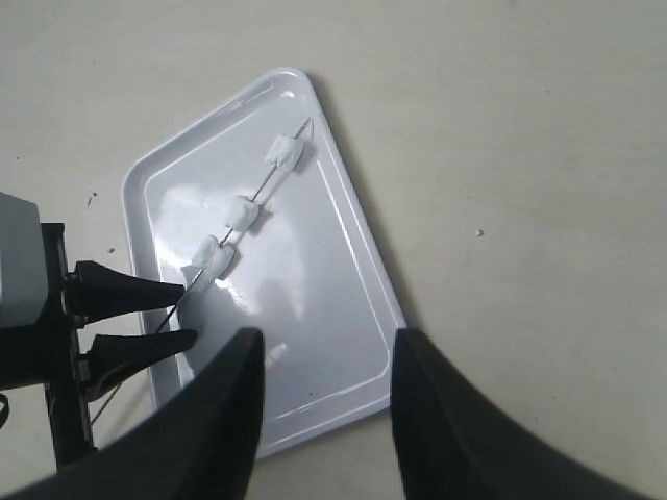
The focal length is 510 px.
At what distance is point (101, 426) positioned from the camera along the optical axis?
403 millimetres

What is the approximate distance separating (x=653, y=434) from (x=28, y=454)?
454mm

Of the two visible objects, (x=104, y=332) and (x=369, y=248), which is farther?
(x=104, y=332)

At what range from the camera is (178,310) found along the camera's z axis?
0.396m

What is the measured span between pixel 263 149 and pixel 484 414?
33.9 centimetres

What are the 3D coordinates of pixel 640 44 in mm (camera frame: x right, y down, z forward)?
(175, -105, 294)

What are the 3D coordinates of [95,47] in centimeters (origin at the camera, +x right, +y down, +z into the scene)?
(-24.8, -19.0, 54.3)

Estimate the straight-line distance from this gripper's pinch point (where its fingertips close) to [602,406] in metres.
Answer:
0.201

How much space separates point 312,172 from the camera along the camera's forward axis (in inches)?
14.65

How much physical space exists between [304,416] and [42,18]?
0.564m

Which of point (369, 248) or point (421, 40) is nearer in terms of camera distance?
point (369, 248)

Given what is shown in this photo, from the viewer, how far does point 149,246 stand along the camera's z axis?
42.6 cm

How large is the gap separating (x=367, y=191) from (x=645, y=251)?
16.5 cm

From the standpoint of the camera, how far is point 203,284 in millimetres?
392

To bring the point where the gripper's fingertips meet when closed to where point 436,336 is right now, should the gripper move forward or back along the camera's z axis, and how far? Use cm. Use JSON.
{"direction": "forward", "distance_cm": 18.4}

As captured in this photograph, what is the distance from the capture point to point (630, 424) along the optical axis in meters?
0.251

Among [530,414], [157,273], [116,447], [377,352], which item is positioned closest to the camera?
[116,447]

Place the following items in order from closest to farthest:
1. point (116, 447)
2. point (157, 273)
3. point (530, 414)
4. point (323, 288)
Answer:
point (116, 447) < point (530, 414) < point (323, 288) < point (157, 273)

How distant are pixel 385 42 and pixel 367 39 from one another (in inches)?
0.62

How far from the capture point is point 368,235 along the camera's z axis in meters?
0.332

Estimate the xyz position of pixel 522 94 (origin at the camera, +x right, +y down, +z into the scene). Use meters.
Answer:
(0.117, -0.082, 0.318)

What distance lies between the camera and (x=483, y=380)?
28.5cm

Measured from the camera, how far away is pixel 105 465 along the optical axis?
0.214 ft

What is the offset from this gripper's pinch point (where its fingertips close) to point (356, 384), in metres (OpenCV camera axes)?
(0.016, 0.064, 0.196)

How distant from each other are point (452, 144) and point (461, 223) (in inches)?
2.11

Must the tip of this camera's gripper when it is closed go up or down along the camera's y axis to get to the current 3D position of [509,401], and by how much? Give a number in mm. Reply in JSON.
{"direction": "down", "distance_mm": 61}
